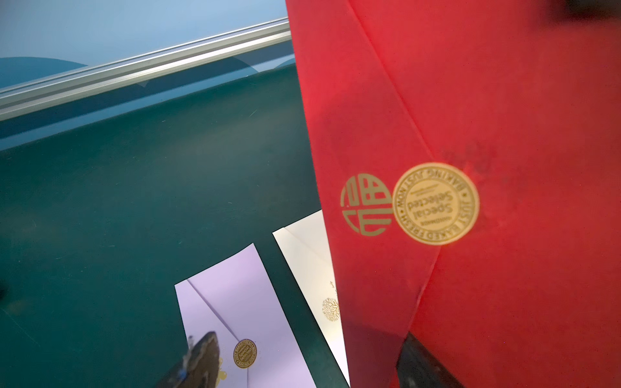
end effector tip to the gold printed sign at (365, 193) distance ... 0.063m.
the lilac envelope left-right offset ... 0.091m left.
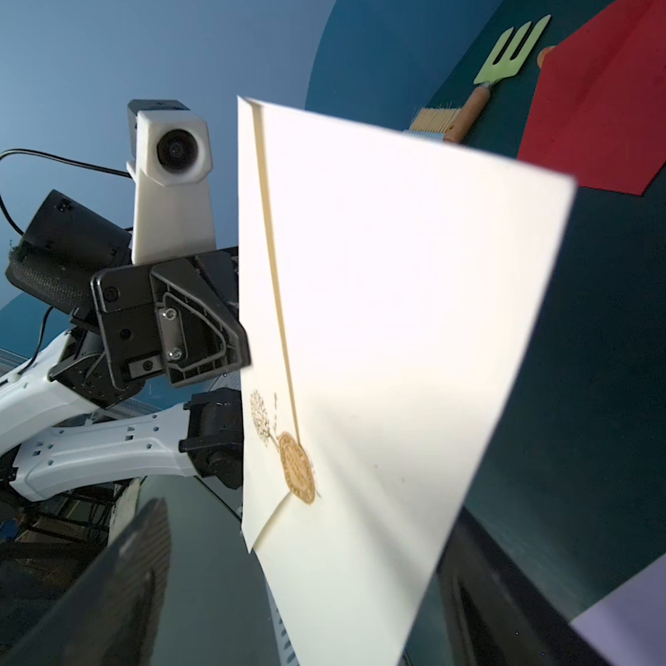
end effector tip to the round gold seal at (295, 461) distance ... 0.045m.
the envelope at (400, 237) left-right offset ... 0.019m right.
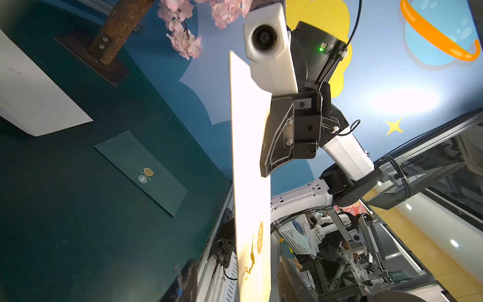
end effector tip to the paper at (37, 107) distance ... 0.428m.
